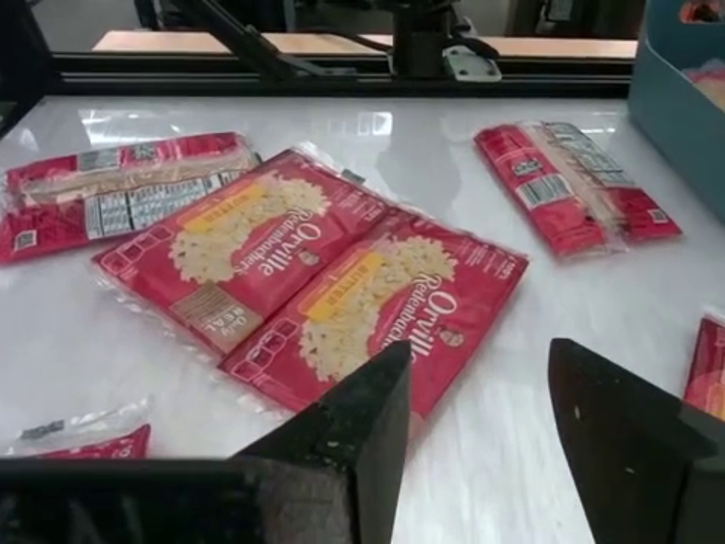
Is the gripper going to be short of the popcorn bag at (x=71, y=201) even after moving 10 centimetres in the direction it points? yes
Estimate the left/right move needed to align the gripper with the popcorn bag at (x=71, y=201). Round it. 25 centimetres left
